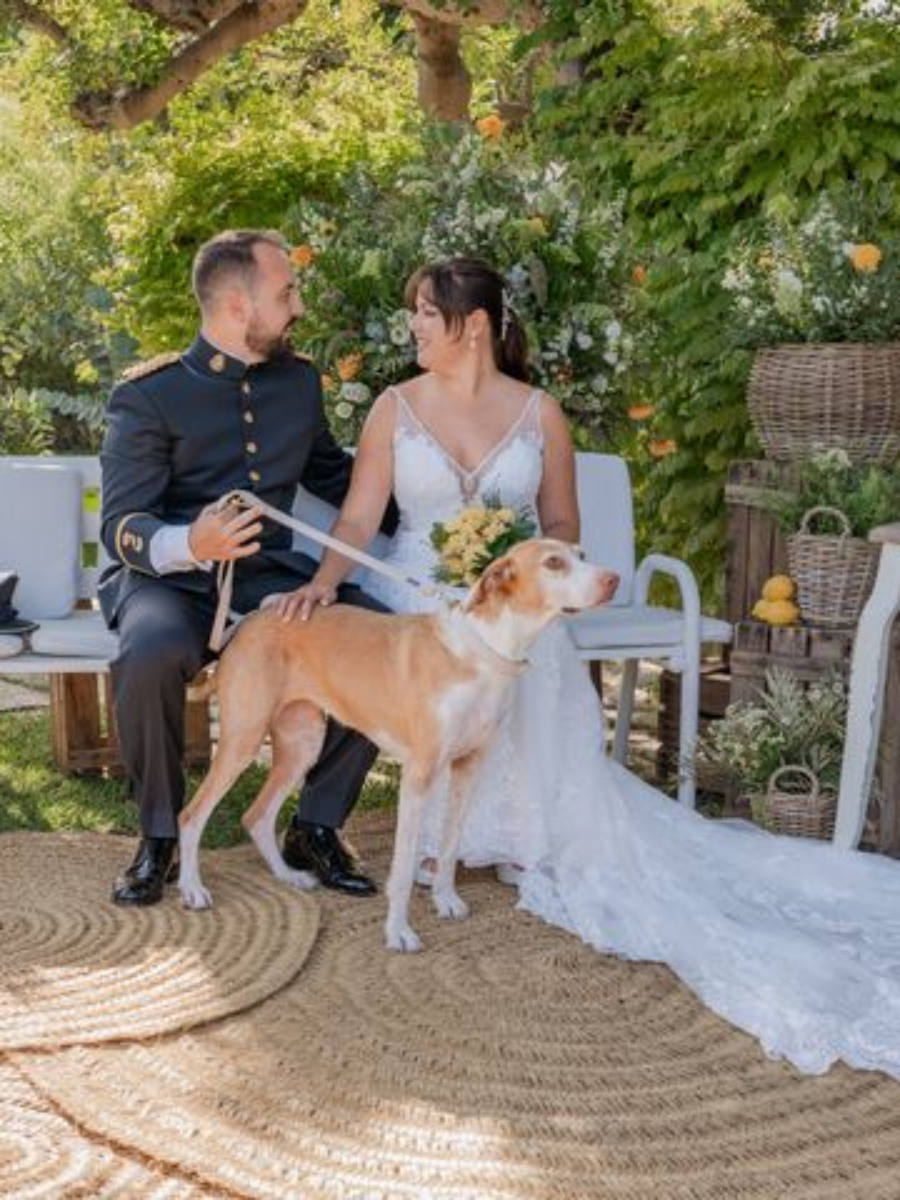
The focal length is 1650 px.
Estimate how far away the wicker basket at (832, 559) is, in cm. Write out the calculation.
Endpoints: (831, 505), (831, 628)
Physical size ≈ 34.8 cm
Size in pixels = 628 - 505 = 123 px
Depth = focal length × physical size / size in pixels = 1650 × 34.8 / 123 = 466.8 cm
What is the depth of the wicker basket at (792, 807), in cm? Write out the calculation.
Endpoints: (749, 802), (836, 802)
Physical size ≈ 24.6 cm
Size in pixels = 836 - 749 = 87 px
Depth = focal length × physical size / size in pixels = 1650 × 24.6 / 87 = 466.6 cm
